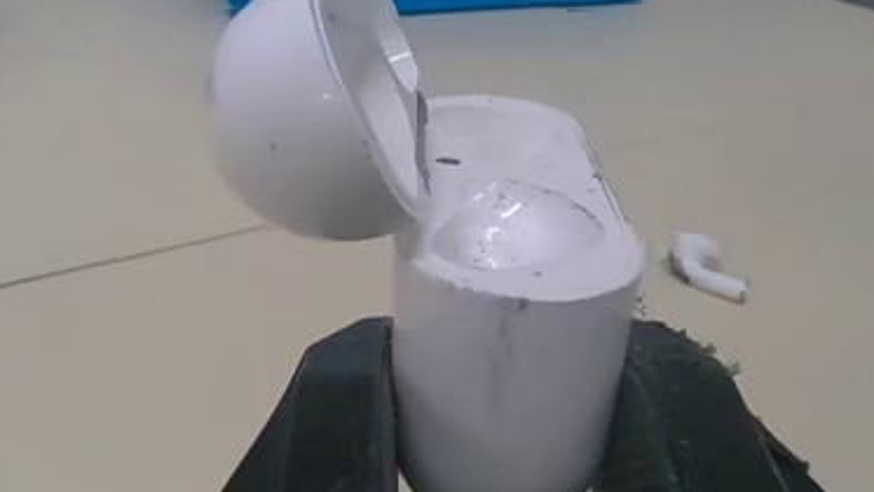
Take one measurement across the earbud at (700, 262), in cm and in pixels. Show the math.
Physical size ≈ 2.6 cm
Opposite edges: (671, 247), (746, 285)
Size in pixels = √((746 - 671)² + (285 - 247)²) = 84 px
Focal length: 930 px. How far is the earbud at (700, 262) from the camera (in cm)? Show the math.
Depth = focal length · physical size / size in pixels = 930 · 2.6 / 84 = 28.8 cm
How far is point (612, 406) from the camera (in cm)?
8.1
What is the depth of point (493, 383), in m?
0.07
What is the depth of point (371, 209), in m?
0.07
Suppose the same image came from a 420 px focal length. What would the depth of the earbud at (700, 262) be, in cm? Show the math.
Depth = focal length · physical size / size in pixels = 420 · 2.6 / 84 = 13.0 cm
